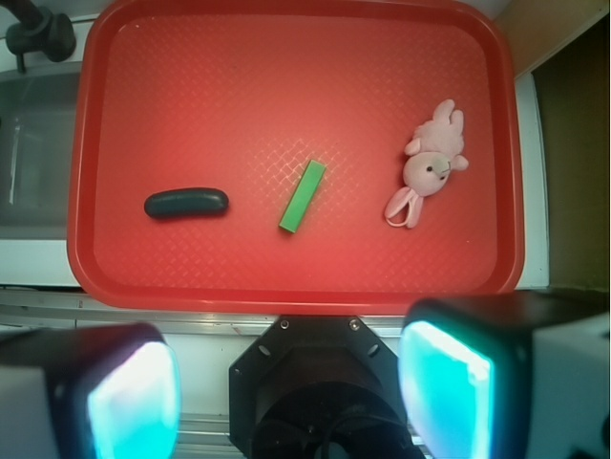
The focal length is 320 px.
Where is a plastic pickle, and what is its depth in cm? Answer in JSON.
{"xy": [185, 204], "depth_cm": 25.8}
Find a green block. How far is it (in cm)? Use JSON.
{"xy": [302, 195], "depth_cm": 25.5}
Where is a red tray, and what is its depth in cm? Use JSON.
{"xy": [285, 294], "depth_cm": 27.3}
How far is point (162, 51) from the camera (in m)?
0.29
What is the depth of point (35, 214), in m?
0.28
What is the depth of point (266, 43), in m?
0.29
